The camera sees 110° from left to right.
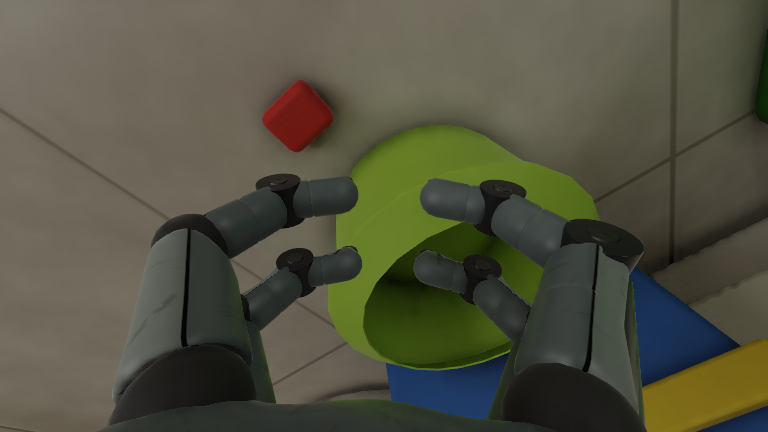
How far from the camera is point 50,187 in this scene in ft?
0.955

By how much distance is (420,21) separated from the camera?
0.263m

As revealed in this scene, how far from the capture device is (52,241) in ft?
1.063

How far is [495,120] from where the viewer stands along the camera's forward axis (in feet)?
1.084

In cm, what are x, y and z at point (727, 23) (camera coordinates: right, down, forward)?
(39.2, -22.0, 31.1)

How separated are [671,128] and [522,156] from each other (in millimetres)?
218

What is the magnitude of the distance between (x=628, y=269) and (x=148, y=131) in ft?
1.242

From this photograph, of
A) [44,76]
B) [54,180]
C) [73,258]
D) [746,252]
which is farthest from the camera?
[746,252]

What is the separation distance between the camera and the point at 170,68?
25.2cm

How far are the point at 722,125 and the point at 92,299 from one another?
92.1 centimetres

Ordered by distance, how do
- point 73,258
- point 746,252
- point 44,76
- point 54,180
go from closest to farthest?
1. point 44,76
2. point 54,180
3. point 73,258
4. point 746,252

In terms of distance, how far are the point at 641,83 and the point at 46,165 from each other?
0.672m

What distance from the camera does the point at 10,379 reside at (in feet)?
1.438

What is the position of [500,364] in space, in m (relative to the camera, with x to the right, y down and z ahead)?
(0.149, 0.190, 0.350)

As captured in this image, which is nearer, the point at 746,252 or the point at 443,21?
the point at 443,21

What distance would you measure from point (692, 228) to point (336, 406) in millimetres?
750

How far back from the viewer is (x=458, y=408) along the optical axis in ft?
1.129

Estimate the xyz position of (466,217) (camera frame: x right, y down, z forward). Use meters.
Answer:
(0.031, 0.001, 0.101)

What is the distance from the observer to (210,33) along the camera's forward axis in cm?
24.3

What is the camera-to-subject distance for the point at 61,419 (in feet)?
1.701

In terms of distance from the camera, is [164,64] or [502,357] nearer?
[164,64]

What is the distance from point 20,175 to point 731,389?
68.3 centimetres

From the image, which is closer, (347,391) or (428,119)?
(428,119)
